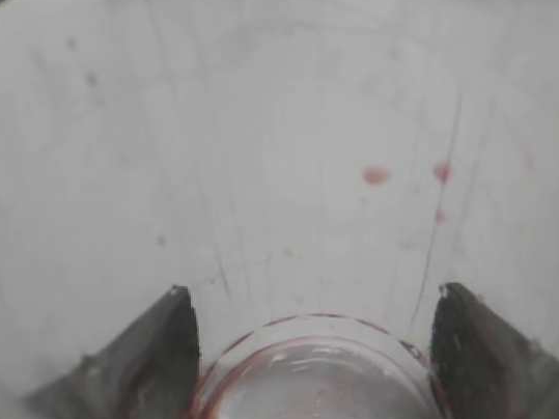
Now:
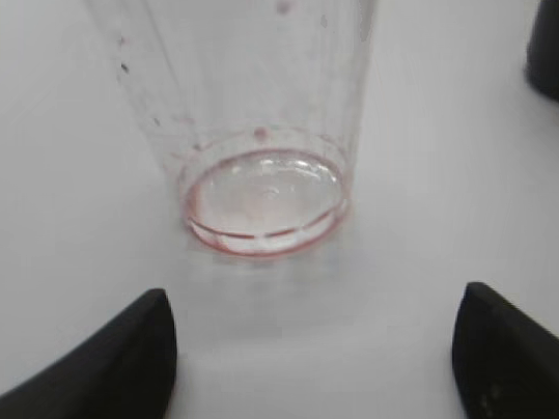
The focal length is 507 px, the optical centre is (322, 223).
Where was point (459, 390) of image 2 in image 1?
on the gripper
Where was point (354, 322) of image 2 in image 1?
out of view
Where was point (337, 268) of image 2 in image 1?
out of view
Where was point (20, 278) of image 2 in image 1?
out of view
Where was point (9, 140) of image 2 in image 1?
out of view
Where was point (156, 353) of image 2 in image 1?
on the gripper
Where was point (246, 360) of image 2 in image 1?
out of view
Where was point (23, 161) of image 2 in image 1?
out of view
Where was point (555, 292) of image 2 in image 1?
out of view
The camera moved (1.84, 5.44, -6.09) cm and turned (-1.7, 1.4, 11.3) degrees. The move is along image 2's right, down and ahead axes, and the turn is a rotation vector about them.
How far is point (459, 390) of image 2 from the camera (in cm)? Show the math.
In image 1: it moves with the camera, so can't triangulate
Depth ≈ 11.8 cm
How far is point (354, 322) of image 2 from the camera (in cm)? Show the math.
In image 1: out of view, so can't triangulate
Depth ≈ 12.9 cm
